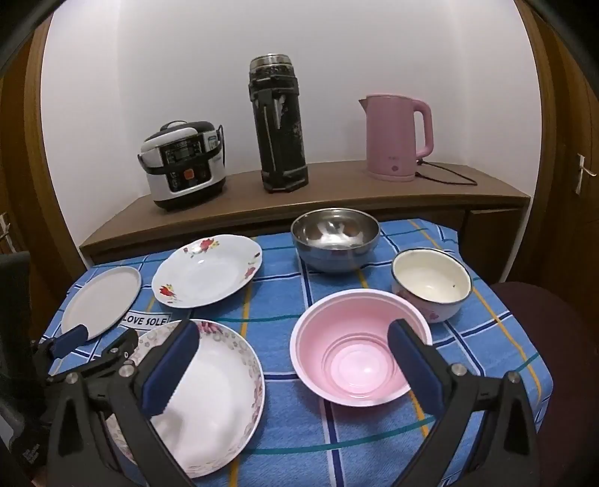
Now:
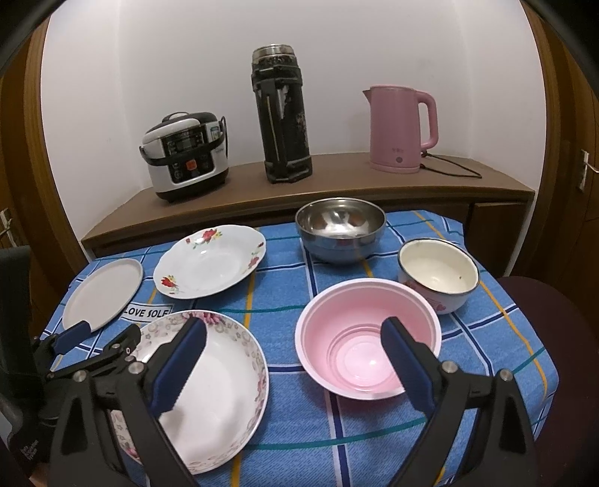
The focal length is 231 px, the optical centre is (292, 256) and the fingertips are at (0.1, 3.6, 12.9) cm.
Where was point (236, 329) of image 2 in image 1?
[233, 338]
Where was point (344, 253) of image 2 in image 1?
[339, 263]
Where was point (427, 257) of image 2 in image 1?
[421, 267]
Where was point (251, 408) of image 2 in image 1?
[247, 414]
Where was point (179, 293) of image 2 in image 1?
[177, 302]
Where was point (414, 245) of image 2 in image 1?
[408, 255]
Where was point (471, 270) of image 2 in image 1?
[464, 279]
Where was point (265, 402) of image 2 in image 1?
[261, 408]
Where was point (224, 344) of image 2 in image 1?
[222, 353]
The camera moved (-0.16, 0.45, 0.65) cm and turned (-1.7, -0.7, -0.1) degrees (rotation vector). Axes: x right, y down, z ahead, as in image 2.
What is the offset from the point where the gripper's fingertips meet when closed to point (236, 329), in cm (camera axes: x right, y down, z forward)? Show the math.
Match in image 1: (233, 338)
Lens distortion: small
Without the rotation = (233, 338) rotated by (1.7, 0.7, 0.1) degrees = (236, 330)
Shift in y = 330 - 329 = 1 px, too small to triangulate
Depth by eye ≈ 21.0 cm
Right of the camera ≈ -5.4 cm
Down from the camera ≈ 7.1 cm
From the fingertips = (right, down, depth) - fingertips = (-5.4, 7.1, 21.0) - (0.1, 3.6, 12.9) = (-5.5, 3.5, 8.1) cm
Would closing now pinch that exact spot? no
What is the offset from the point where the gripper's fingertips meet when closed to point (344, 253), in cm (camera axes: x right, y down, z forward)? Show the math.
Match in image 1: (339, 263)
Lens distortion: small
Without the rotation = (339, 263) rotated by (1.7, 0.7, 0.1) degrees = (342, 256)
Shift in y = 256 - 253 = 3 px, too small to triangulate
Depth by eye ≈ 28.1 cm
Right of the camera = (x - centre x) · depth / focal length = (344 - 292) · 28.1 / 231 = 6.3 cm
Down from the camera = (y - centre y) · depth / focal length = (253 - 256) · 28.1 / 231 = -0.4 cm
From the fingertips = (right, down, depth) - fingertips = (6.3, -0.4, 28.1) - (0.1, 3.6, 12.9) = (6.2, -4.0, 15.2) cm
Would closing now pinch that exact spot? no
